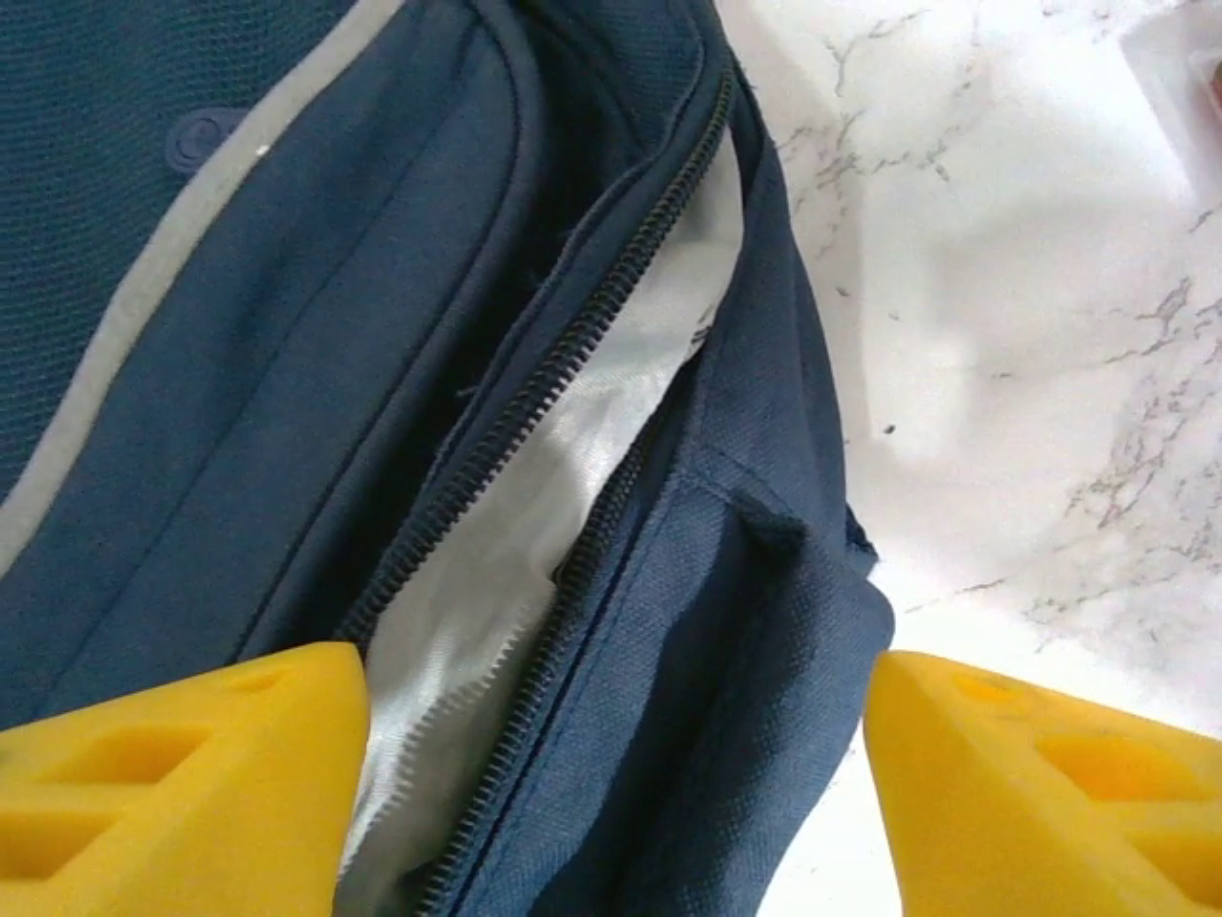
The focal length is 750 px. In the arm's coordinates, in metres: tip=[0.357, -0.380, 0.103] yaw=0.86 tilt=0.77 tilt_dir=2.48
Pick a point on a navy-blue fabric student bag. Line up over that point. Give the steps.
Navy-blue fabric student bag: at (287, 383)
Where the gripper would land: (621, 683)
Gap right in the image ~ -0.053 m
Gap up in the image ~ 0.045 m
Image right, in the arm's axes = (cos(yaw), sin(yaw)) = (cos(0.86), sin(0.86)) = (0.652, 0.758)
Image up, in the arm's axes = (-sin(yaw), cos(yaw)) = (-0.758, 0.652)
Move = gap right * image right + gap up * image up = -0.053 * (0.652, 0.758) + 0.045 * (-0.758, 0.652) = (-0.069, -0.011) m
New position = tip + move = (0.357, -0.380) + (-0.069, -0.011) = (0.288, -0.391) m
Length of the move = sqrt((-0.069)**2 + (-0.011)**2) = 0.070 m
Lined up before moving (within 0.02 m)? 0.070 >= 0.02, so no
